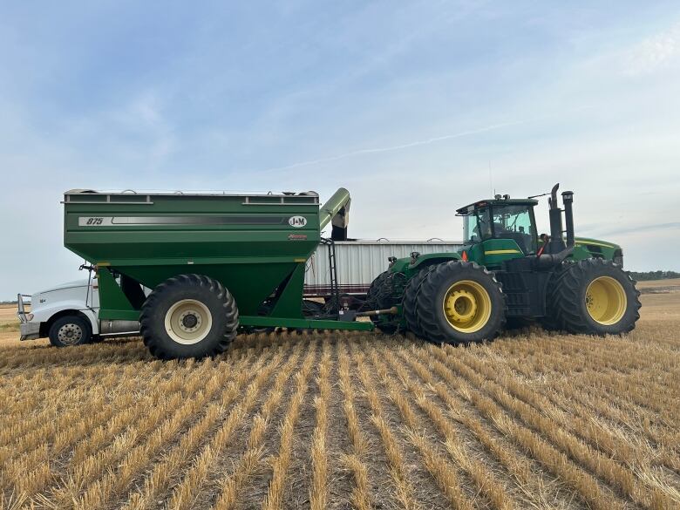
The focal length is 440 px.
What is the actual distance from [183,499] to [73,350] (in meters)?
6.30

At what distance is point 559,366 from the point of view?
496 cm

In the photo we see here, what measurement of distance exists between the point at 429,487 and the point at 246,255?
15.4 feet

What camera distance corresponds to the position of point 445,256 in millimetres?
7559

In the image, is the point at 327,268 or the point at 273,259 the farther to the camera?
the point at 327,268

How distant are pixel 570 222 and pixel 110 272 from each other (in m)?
7.50

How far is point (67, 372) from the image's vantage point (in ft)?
17.9

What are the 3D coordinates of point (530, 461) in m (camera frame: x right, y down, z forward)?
(1.13, 1.23, 2.62)

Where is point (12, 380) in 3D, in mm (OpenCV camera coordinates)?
(-3828, 1468, 5145)

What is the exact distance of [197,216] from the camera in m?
6.28

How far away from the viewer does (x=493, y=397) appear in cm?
392

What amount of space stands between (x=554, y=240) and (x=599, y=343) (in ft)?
6.92

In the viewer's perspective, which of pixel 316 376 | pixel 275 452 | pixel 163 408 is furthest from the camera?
pixel 316 376

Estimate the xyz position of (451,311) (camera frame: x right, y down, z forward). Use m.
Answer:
(1.75, 0.89, 6.94)

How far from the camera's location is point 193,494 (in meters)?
2.29

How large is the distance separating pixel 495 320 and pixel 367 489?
16.7 feet

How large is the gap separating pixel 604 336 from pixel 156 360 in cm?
700

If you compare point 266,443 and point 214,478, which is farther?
point 266,443

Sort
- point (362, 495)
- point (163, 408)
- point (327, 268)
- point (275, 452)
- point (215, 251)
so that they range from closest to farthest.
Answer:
point (362, 495)
point (275, 452)
point (163, 408)
point (215, 251)
point (327, 268)

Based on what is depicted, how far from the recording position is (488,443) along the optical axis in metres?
2.83

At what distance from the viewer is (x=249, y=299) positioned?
686 cm

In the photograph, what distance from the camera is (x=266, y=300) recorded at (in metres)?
7.30

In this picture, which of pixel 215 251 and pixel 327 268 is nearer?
pixel 215 251
